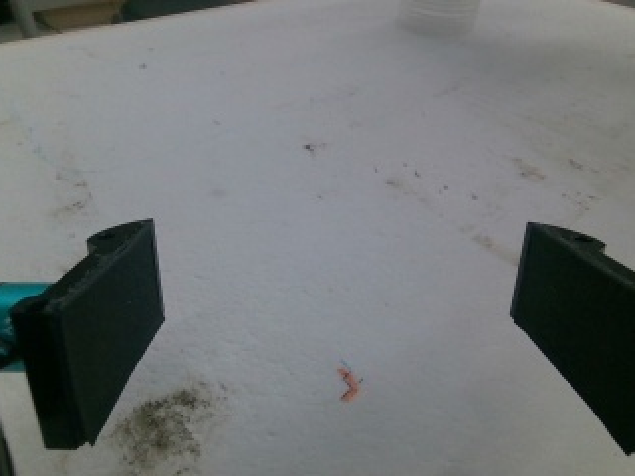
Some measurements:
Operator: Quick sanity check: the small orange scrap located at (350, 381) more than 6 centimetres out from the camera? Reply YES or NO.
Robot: YES
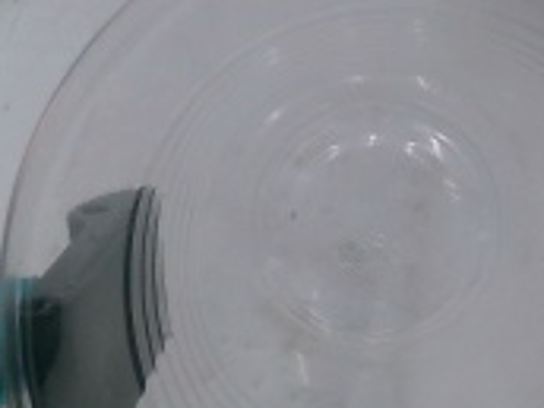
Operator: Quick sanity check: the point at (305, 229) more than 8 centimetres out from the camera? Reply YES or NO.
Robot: YES
